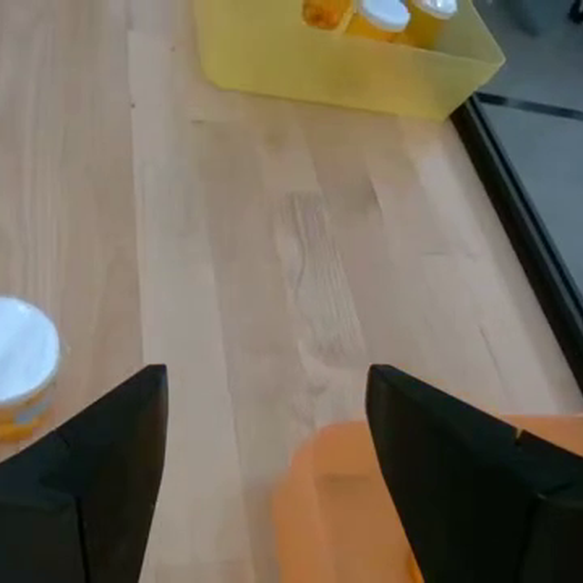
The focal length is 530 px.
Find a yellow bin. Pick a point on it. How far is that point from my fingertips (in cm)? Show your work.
Where the fingertips would meet: at (266, 383), depth ≈ 10.9 cm
Yellow bin: at (269, 55), depth ≈ 40.1 cm
Ahead = object depth − fingertip depth = 40.1 − 10.9 = 29.2 cm
Right of the fingertips ≈ 3.1 cm
Down from the fingertips ≈ -20.1 cm
Distance = √(ahead² + right² + down²) = √(29.2² + 3.1² + (-20.1)²) = 35.6 cm
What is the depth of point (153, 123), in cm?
38.3
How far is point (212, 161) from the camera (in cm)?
37.9
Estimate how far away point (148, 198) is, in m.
0.35
